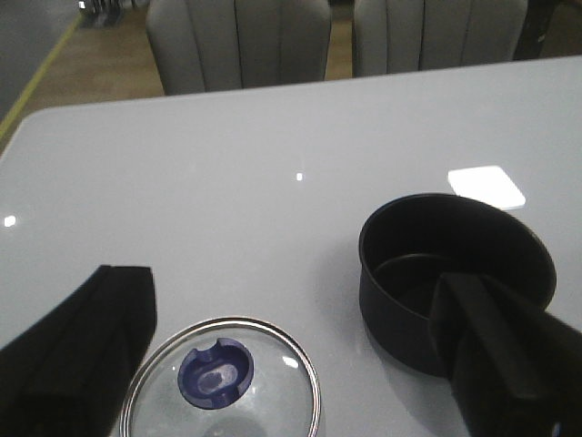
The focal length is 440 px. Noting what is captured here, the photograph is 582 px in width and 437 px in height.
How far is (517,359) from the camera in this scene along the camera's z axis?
79mm

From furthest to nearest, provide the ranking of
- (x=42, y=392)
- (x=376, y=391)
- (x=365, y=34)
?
1. (x=365, y=34)
2. (x=376, y=391)
3. (x=42, y=392)

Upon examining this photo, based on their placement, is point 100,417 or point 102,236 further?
point 102,236

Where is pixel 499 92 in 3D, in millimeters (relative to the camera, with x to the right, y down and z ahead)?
(384, -195, 830)

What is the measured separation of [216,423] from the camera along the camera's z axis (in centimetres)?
38.4

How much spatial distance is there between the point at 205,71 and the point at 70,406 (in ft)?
4.232

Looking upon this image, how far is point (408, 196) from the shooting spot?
0.466 metres

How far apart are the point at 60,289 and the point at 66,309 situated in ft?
1.552

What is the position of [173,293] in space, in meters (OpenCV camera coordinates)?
(-0.131, 0.105, 0.493)

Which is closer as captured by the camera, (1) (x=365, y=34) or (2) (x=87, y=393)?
(2) (x=87, y=393)

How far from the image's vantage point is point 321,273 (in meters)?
0.506

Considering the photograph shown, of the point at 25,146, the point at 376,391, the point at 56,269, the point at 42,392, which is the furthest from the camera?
the point at 25,146

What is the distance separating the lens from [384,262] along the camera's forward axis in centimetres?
50.3

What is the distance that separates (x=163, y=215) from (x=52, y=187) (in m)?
0.182

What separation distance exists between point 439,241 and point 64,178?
52.8 centimetres

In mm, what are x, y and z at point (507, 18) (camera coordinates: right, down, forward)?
(587, -487, 1222)

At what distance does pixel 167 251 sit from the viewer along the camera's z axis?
1.781 ft

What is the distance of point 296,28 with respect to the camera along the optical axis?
122.2 centimetres

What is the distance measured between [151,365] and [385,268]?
0.860 ft

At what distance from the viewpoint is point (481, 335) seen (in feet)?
0.278

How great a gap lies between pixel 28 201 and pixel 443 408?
0.573 metres

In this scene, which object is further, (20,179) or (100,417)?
(20,179)

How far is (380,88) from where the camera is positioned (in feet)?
2.799
